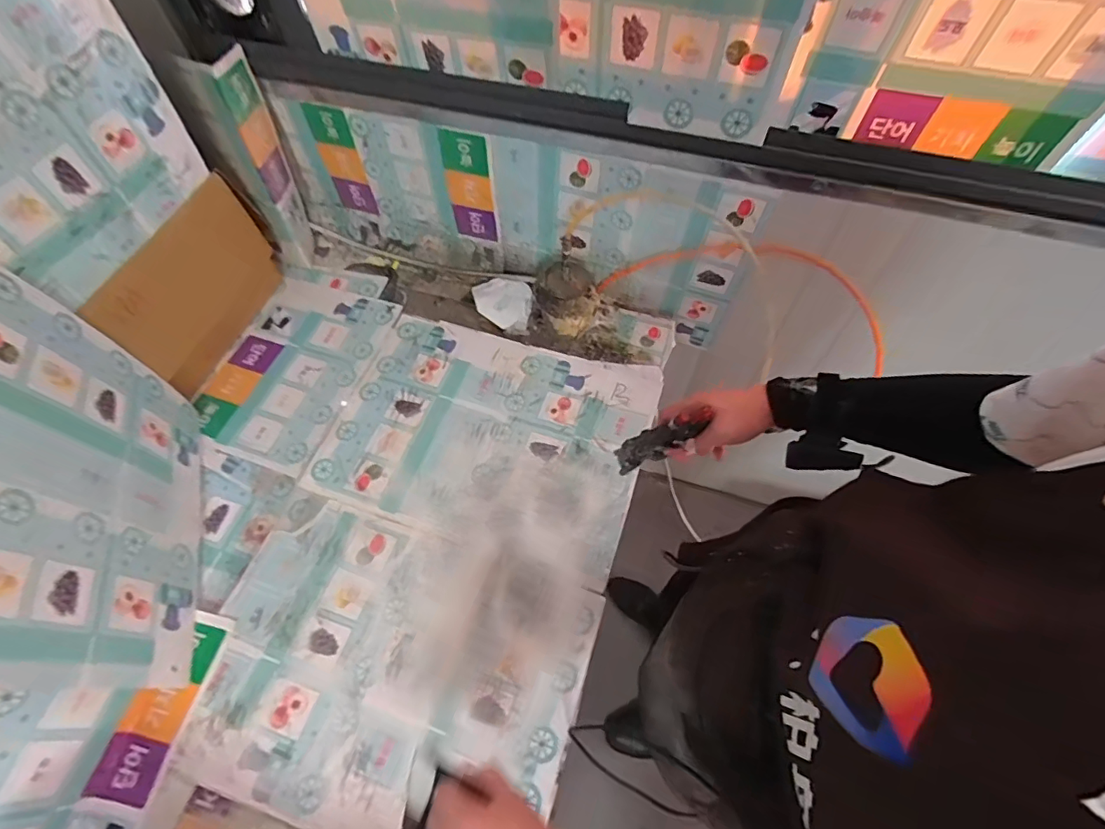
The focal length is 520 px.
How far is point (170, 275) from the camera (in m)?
0.900
